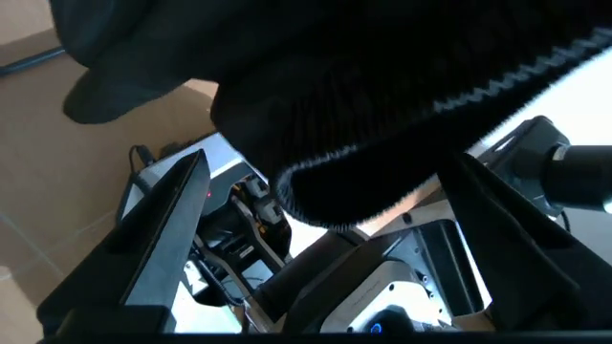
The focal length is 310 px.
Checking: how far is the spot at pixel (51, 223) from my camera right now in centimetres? approximately 86.6 cm
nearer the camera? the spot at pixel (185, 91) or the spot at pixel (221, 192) the spot at pixel (221, 192)
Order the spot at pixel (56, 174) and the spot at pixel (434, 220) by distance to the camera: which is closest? the spot at pixel (434, 220)
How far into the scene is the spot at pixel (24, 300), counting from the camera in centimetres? approximately 85.1 cm
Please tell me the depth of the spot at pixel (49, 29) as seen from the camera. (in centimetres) approximately 82.4 cm
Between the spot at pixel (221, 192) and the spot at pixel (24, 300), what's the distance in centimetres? approximately 61.7 cm
